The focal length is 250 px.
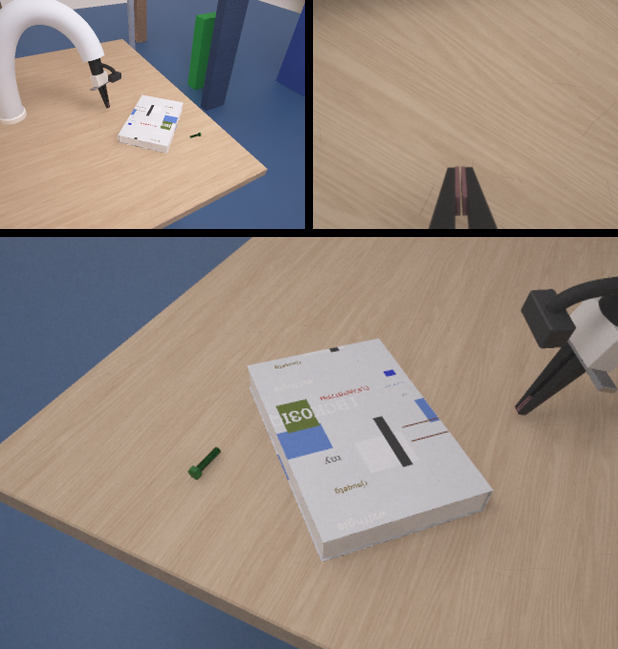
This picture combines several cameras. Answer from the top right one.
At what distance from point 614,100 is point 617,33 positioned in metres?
0.038

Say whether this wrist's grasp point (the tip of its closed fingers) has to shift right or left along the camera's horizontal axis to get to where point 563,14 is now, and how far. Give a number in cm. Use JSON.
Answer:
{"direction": "right", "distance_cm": 5.7}

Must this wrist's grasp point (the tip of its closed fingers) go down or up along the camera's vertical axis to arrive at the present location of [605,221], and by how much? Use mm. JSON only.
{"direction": "down", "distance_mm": 33}

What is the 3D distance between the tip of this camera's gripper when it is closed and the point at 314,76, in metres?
0.083

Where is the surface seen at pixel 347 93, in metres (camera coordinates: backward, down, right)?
(-0.121, -0.010, -0.057)

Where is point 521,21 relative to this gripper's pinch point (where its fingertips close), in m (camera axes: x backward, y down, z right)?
(-0.017, -0.078, 0.033)

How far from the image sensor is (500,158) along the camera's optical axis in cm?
13.3

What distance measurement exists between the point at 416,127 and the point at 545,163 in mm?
73

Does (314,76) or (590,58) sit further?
(590,58)

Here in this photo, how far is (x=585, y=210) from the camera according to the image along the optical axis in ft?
0.464

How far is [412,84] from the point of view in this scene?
4.95 inches

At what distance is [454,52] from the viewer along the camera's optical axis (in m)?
0.129

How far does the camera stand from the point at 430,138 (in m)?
0.127

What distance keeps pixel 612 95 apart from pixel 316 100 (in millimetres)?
157

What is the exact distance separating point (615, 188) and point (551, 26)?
3.91 inches

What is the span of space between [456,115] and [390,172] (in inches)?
1.72

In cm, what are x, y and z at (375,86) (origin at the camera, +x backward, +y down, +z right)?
(-12.3, -1.4, -4.4)

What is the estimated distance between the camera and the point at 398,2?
0.124 metres

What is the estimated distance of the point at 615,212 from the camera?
145 mm

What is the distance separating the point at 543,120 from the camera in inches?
5.39

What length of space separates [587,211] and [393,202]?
107mm

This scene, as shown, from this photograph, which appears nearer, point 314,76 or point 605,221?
point 314,76

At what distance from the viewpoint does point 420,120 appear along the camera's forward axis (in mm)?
126

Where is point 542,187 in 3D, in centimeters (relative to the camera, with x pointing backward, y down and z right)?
(-13.7, 4.0, 4.2)
